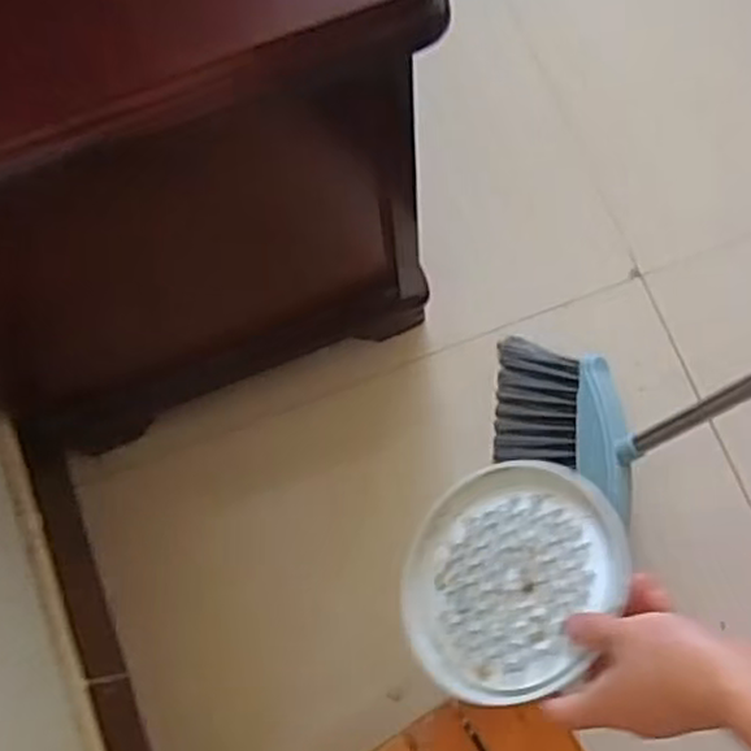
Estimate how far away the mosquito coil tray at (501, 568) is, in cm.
53.3
